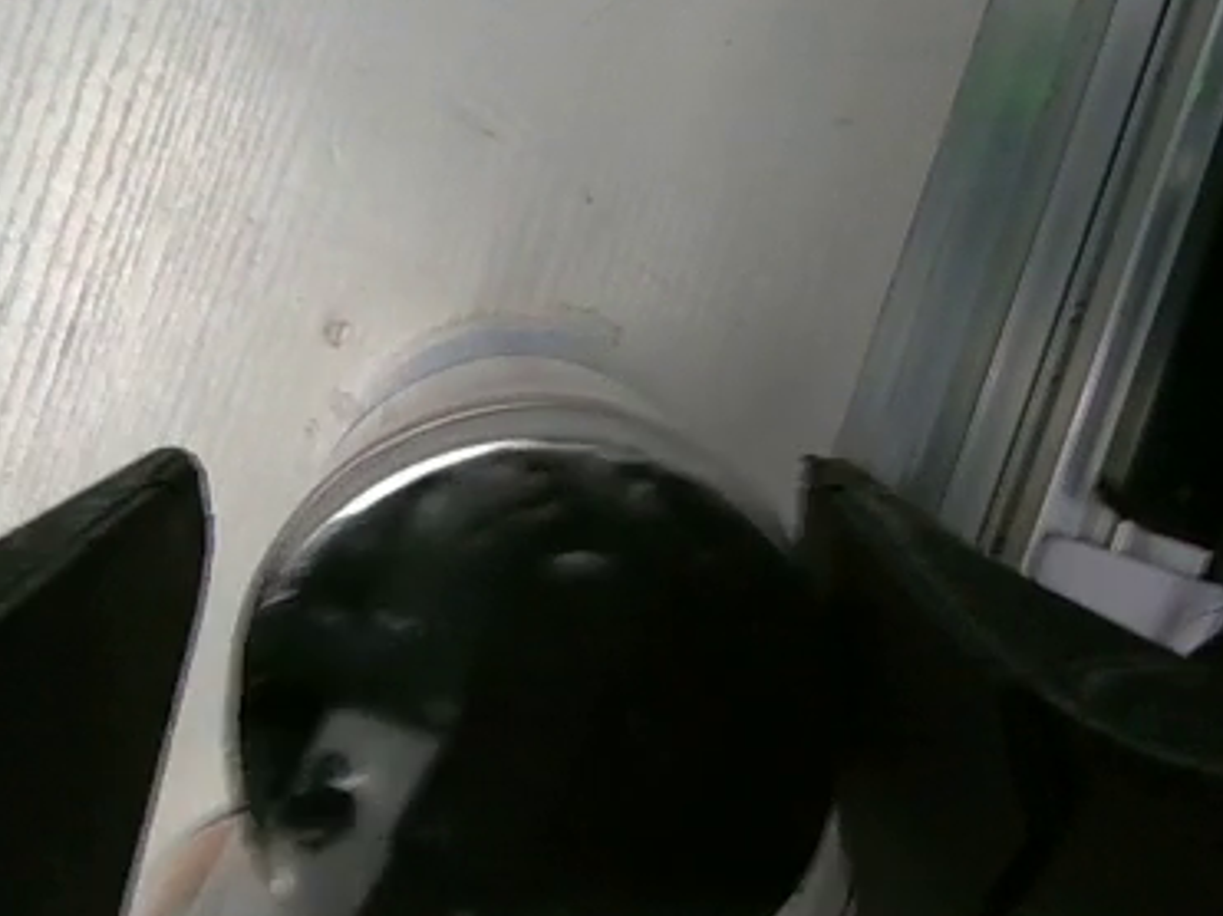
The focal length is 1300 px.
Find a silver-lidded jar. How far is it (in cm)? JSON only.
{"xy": [535, 703], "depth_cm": 11.1}
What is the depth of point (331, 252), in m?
0.256
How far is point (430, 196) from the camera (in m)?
0.257
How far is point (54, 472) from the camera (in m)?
0.254
